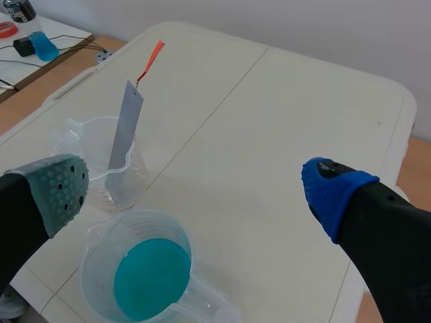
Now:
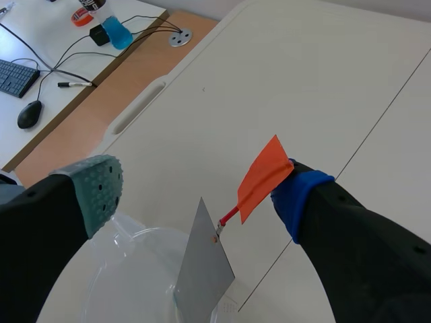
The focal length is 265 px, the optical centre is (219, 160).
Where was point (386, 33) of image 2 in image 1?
[241, 47]
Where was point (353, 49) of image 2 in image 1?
[222, 54]
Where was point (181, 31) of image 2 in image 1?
[106, 51]
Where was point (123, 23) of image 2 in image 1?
[50, 40]
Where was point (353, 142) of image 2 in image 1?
[219, 99]
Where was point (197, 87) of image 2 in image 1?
[121, 72]
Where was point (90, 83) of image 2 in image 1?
[12, 86]
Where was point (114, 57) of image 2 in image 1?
[38, 67]
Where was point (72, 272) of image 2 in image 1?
hidden
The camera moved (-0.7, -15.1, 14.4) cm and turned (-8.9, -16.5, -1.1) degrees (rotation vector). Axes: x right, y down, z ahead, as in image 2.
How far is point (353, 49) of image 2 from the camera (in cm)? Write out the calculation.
In image 1: (222, 54)
Lens distortion: small
With the camera's turn undone = (222, 54) rotated by (8.9, 16.5, 1.1) degrees = (307, -4)
Shift in y = -4 - 49 = -53 px
Pixels from centre = -4 - 160 = -164 px
Depth = (focal length * move down - pixels from centre * move ahead) / shift = (265 * (-15.1) - (-164) * 14.4) / (-53) = (-4001.5 - (-2361.6)) / (-53) = -1639.9 / (-53) = 30.9 cm
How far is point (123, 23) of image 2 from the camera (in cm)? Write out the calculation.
In image 1: (50, 40)
Lens distortion: small
With the camera's turn undone = (50, 40) rotated by (8.9, 16.5, 1.1) degrees = (137, 4)
Shift in y = 4 - 23 = -19 px
Pixels from centre = 4 - 160 = -156 px
Depth = (focal length * move down - pixels from centre * move ahead) / shift = (265 * (-15.1) - (-156) * 14.4) / (-19) = (-4001.5 - (-2246.4)) / (-19) = -1755.1 / (-19) = 92.4 cm
